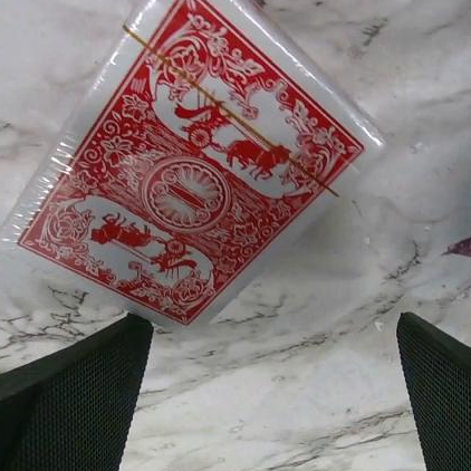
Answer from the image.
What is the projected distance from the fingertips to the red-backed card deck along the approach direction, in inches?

0.4 inches

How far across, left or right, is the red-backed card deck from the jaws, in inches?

left by 0.6 inches

